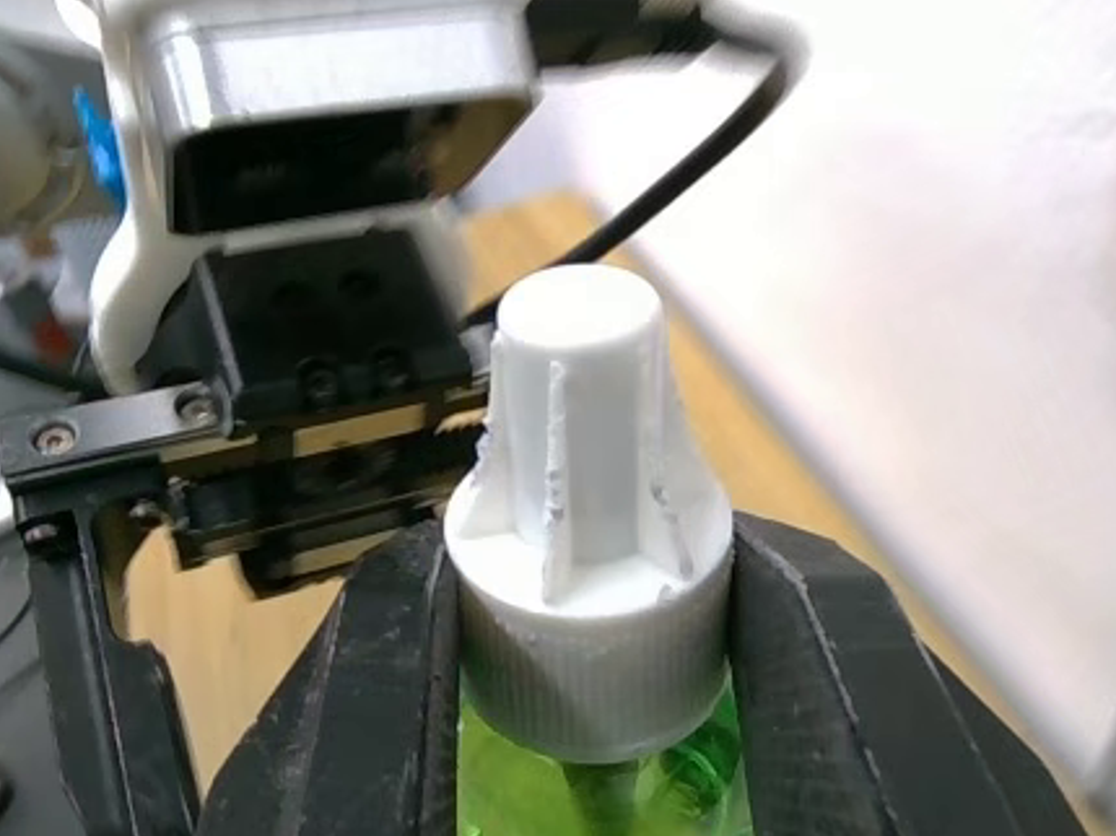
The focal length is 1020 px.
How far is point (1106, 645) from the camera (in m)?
0.282
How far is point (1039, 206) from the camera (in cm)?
25.6
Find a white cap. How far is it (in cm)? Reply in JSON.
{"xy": [587, 523], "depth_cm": 8.2}
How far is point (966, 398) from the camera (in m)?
0.312
